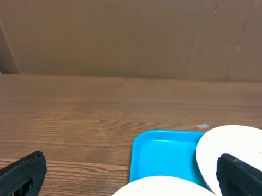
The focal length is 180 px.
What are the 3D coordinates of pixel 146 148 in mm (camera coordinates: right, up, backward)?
(29, -94, -329)

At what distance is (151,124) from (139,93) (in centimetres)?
14.7

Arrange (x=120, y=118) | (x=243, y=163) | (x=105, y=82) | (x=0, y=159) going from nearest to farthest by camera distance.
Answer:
(x=243, y=163), (x=0, y=159), (x=120, y=118), (x=105, y=82)

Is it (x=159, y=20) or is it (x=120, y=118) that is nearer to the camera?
(x=120, y=118)

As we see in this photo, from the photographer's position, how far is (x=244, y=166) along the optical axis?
76 mm

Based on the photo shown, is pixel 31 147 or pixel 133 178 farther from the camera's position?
pixel 31 147

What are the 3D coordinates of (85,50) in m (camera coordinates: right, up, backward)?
(-0.152, 0.161, -0.598)

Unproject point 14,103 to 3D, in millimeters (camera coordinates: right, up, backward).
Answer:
(-303, -14, -461)

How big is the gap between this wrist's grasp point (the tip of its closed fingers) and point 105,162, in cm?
22.3

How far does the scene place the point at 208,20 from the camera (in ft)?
1.680

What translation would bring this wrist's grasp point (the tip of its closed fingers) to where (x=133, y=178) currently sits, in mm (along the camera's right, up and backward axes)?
(3, -86, -165)

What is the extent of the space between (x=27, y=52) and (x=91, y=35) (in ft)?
0.819

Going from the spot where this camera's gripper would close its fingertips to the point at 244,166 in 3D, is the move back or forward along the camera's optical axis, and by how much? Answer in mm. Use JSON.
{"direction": "back", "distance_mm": 20}

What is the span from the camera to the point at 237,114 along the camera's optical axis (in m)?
0.435

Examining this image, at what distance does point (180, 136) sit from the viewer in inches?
13.56

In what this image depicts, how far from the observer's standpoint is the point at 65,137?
35.3cm

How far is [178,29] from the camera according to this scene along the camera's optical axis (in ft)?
1.748

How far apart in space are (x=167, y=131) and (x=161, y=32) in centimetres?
33.0

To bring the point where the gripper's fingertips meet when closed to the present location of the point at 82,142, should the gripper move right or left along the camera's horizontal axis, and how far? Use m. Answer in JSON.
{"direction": "left", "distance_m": 0.093}

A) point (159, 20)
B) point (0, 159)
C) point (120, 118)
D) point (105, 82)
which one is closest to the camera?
point (0, 159)

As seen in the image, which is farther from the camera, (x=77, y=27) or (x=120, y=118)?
(x=77, y=27)

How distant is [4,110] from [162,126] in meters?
0.381

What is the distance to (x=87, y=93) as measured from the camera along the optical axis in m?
0.512

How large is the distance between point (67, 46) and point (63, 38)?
28 mm

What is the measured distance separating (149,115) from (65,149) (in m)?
0.200

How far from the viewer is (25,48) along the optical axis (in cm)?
62.0

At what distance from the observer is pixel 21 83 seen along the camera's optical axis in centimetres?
56.3
